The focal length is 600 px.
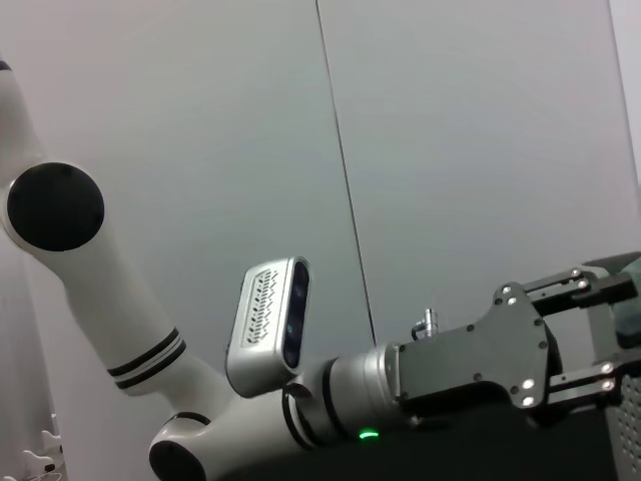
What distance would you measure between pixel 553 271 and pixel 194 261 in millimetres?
464

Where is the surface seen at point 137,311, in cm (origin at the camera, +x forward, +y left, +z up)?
(47.0, 14.6, -5.3)

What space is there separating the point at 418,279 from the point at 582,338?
23.4 cm

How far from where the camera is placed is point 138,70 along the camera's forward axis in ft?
2.399

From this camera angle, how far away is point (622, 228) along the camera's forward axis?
826mm

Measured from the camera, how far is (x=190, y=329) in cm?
72.3

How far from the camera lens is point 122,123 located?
72.5 centimetres

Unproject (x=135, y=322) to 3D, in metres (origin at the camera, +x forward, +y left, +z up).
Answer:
(0.467, 0.147, -0.062)

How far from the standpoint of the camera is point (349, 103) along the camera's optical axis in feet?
2.535

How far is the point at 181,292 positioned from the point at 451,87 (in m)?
0.432

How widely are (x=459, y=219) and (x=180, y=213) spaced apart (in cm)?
35.3

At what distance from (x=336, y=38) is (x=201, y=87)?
0.181 meters

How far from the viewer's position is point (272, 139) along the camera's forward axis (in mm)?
754

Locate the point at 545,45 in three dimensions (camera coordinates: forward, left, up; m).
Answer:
(0.823, -0.293, 0.264)

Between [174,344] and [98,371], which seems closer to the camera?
[174,344]

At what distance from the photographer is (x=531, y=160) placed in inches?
31.92

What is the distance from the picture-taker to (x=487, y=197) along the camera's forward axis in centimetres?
79.8

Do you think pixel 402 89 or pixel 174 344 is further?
pixel 402 89

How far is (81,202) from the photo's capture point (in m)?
0.449

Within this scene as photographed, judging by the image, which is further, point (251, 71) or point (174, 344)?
point (251, 71)

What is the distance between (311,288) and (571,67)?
0.462 meters
